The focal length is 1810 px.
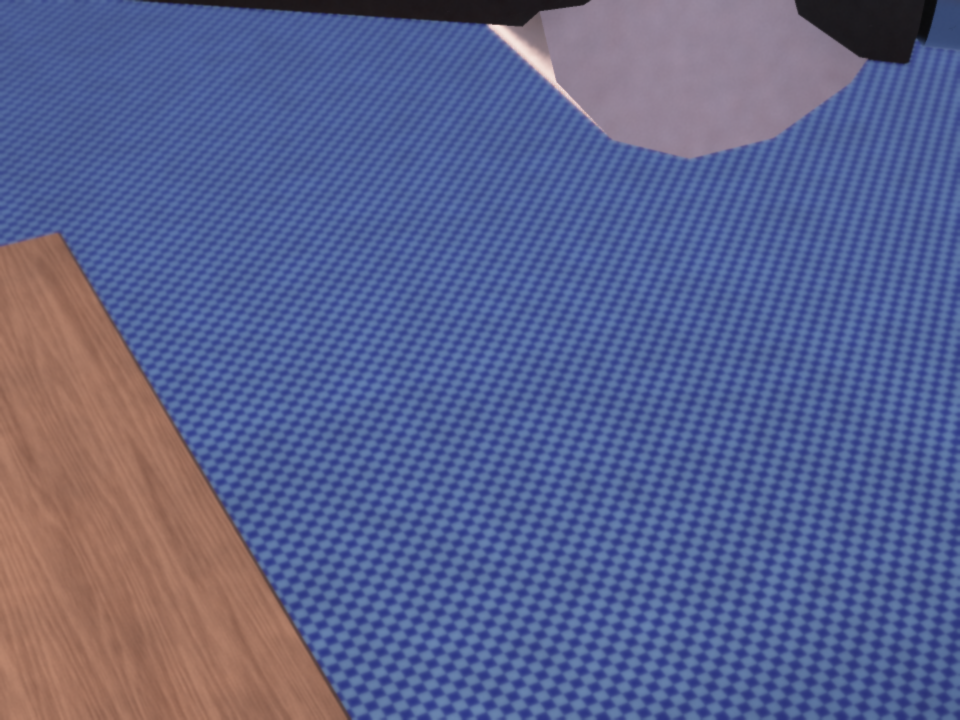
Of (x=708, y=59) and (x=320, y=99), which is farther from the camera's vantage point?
(x=320, y=99)

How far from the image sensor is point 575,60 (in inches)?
14.92

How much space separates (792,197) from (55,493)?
2170 millimetres

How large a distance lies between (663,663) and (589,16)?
63.72 inches

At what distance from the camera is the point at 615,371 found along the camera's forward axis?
2379 mm

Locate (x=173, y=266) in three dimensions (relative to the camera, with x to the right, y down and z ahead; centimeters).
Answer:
(-44.1, -13.5, 260.8)

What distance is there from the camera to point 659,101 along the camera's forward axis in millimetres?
394

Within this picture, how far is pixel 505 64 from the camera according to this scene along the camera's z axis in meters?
3.14

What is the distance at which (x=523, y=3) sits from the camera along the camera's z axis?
1.166 feet

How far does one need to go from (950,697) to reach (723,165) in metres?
1.15

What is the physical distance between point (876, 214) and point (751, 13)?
237.5 cm

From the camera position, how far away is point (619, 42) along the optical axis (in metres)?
0.38

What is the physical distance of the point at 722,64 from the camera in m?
0.40

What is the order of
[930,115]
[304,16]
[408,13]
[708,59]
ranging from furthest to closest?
[304,16], [930,115], [708,59], [408,13]

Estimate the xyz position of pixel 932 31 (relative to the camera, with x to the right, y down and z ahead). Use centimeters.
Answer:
(10.1, -7.3, 40.3)

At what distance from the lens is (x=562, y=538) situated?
2.10 metres

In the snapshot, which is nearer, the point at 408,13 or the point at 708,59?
the point at 408,13

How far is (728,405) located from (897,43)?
6.330 feet

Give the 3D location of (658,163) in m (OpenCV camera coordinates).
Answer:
(0.280, -0.308, 2.840)

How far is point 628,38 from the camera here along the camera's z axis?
382 mm

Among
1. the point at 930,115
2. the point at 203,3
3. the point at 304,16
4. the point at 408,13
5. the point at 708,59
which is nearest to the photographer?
the point at 203,3

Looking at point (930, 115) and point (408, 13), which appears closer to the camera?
point (408, 13)

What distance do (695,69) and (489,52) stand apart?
9.270 ft
